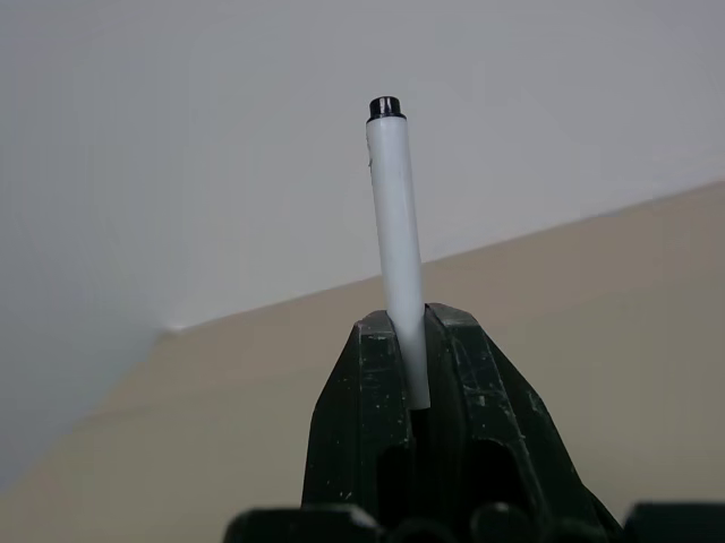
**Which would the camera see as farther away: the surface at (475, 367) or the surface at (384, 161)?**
surface at (384, 161)

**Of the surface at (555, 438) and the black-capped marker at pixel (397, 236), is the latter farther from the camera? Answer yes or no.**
yes

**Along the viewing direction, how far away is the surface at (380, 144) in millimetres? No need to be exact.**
91

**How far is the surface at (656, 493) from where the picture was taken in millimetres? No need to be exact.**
218

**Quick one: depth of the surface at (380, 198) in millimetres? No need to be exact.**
93

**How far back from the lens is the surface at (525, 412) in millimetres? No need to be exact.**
63

